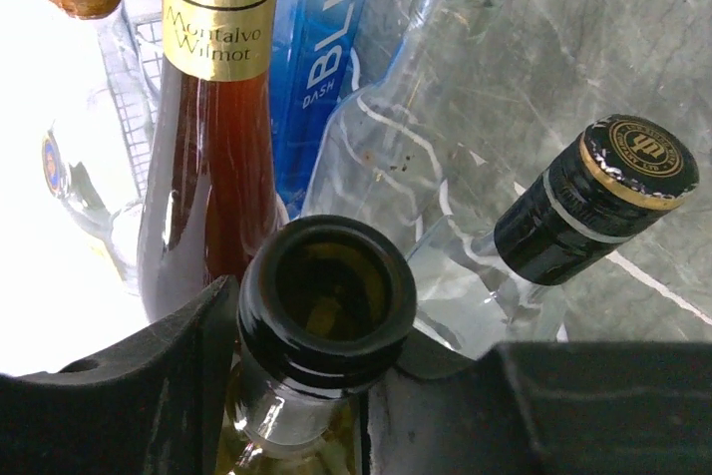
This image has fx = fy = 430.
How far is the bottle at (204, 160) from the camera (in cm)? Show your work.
Real size ≈ 4.3 cm
Edge pixels: (152, 160), (271, 160)
Size in the image = 271 - 152 = 119 px
Depth = focal length * real size / size in the image = 430 * 4.3 / 119 = 15.5 cm
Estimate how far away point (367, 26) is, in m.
0.257
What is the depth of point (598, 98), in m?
0.156
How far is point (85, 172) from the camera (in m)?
0.227
